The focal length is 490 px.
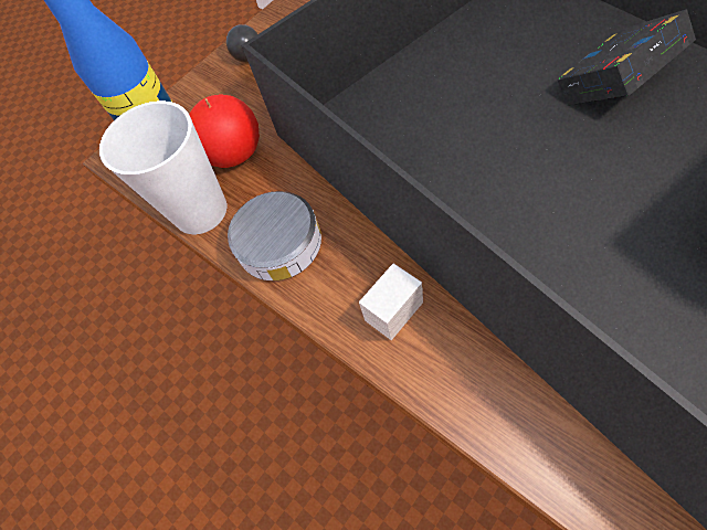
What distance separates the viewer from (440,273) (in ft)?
1.393

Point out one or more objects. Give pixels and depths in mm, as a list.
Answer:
- ball [238,39]: 594 mm
- cup [173,179]: 426 mm
- can [275,235]: 453 mm
- box [628,59]: 442 mm

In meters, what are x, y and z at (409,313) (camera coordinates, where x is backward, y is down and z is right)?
(-0.423, 0.041, 0.048)

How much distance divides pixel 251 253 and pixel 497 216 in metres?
0.232

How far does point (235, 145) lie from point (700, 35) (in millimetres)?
501

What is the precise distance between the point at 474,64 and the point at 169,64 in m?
1.835

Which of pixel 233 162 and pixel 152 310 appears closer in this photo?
pixel 233 162

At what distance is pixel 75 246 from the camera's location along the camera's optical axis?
1.658 m

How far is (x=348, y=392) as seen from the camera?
1.289 meters

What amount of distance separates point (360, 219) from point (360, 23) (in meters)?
0.215

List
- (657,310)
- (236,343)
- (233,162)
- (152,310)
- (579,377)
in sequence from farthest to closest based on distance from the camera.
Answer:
(152,310) > (236,343) > (233,162) > (657,310) > (579,377)

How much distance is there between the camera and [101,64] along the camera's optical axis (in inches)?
16.96

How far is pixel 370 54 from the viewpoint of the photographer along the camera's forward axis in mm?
566

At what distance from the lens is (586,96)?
1.604 feet

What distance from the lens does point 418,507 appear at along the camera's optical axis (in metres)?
1.139

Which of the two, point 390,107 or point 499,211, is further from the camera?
point 390,107

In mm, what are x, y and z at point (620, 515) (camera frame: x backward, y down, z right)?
(-342, 173, 185)

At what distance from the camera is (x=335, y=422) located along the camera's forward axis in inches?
49.50
